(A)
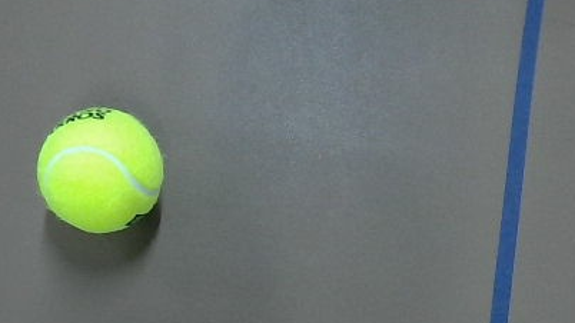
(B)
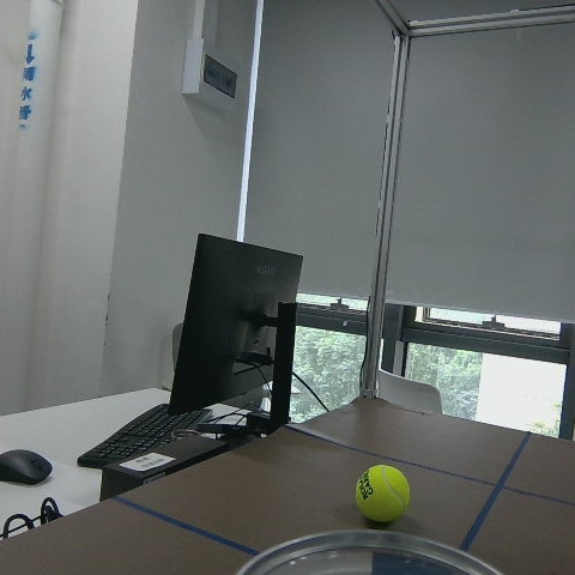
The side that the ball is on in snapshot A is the left.
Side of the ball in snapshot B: right.
